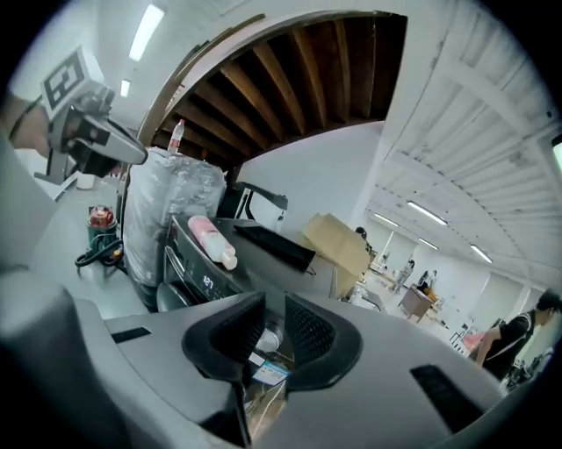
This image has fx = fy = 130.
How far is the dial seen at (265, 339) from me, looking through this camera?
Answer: 0.197 m
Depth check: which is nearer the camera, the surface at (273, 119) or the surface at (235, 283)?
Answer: the surface at (235, 283)
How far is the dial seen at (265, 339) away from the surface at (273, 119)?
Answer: 1.680 m
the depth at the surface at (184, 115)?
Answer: 0.857 m
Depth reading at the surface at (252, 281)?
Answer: 0.281 m
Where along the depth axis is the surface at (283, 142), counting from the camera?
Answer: 1.568 m
